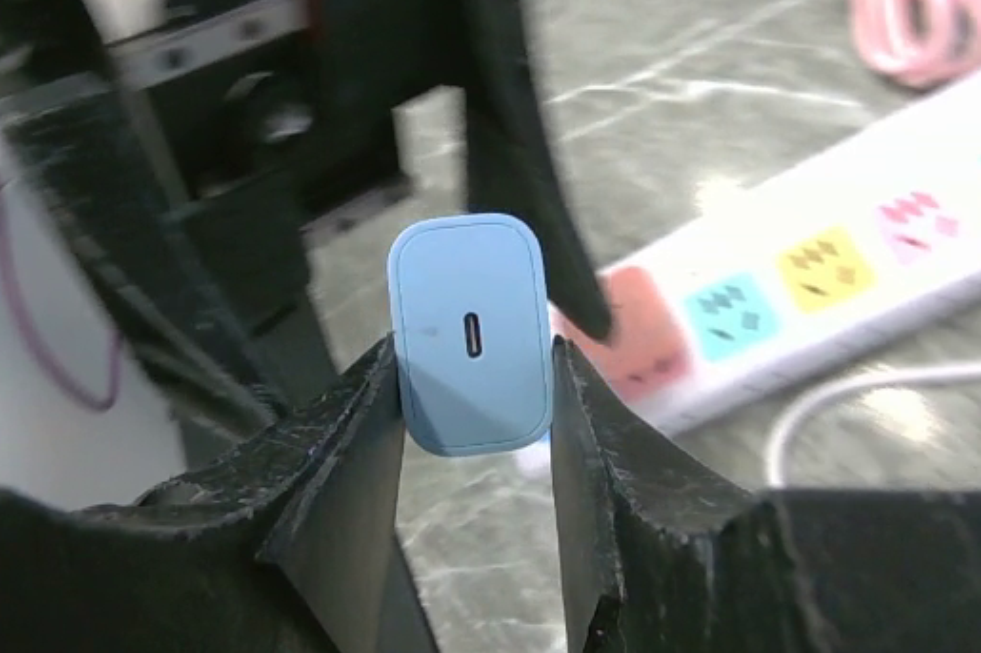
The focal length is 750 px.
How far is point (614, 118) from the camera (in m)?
0.427
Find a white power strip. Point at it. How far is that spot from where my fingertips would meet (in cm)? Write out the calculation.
Where the fingertips would meet: pixel (476, 357), depth ≈ 14.9 cm
White power strip: pixel (966, 193), depth ≈ 29.5 cm
Forward = object depth - fingertip depth = 29.5 - 14.9 = 14.6 cm
Right of the fingertips ≈ 18.9 cm
Down from the fingertips ≈ -4.7 cm
Total distance = √(forward² + right² + down²) = √(14.6² + 18.9² + (-4.7)²) = 24.3 cm
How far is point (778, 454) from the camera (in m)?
0.314
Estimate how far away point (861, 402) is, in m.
0.310
